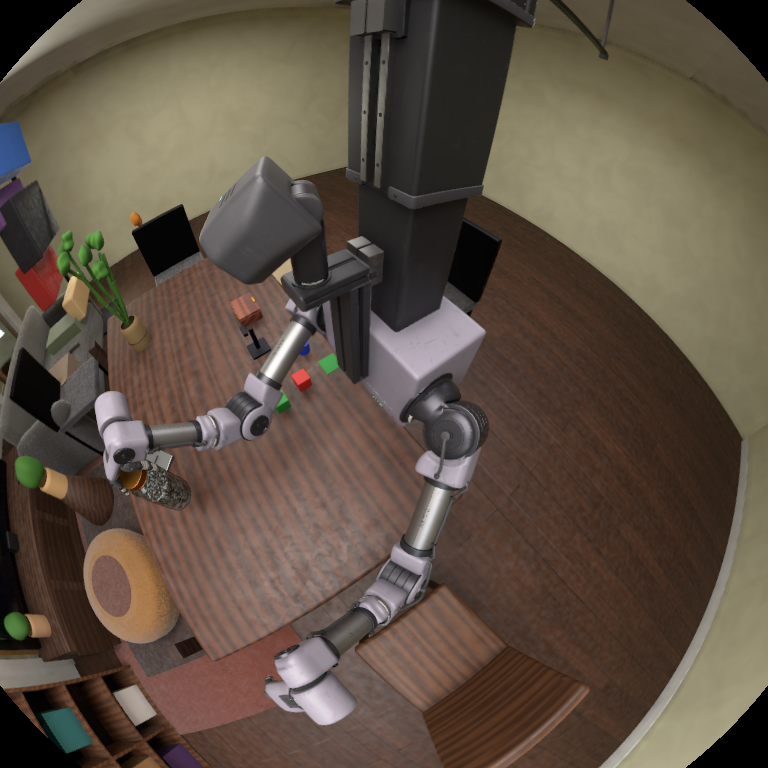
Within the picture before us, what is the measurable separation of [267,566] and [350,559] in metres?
0.25

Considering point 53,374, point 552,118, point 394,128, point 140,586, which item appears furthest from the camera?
point 552,118

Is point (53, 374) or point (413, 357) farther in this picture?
point (53, 374)

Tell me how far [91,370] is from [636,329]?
503.4 cm

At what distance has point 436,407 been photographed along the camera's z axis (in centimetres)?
47.2

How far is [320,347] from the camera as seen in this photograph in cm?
110.6

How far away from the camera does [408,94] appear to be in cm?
17.6

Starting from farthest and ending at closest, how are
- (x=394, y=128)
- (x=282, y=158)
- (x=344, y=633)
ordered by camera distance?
(x=282, y=158), (x=344, y=633), (x=394, y=128)

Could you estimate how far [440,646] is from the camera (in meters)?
0.76

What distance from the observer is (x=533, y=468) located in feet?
5.41

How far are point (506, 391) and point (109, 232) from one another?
16.632 feet

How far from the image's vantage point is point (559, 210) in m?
3.00

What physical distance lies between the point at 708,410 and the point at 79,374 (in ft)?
19.84

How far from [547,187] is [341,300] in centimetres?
423.3

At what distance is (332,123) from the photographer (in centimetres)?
335.1

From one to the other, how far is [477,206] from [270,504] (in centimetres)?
432.7

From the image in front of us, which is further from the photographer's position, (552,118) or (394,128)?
(552,118)

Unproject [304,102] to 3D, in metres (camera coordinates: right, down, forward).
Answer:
(-1.170, -4.144, 2.803)

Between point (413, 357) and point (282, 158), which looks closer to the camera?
point (413, 357)

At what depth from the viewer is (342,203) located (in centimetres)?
329.5

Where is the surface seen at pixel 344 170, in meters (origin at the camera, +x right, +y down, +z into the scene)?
(-0.674, -3.642, 4.076)

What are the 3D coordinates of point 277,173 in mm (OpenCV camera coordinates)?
(-104, -205, 223)

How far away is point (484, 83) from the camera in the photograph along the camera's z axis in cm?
17.5
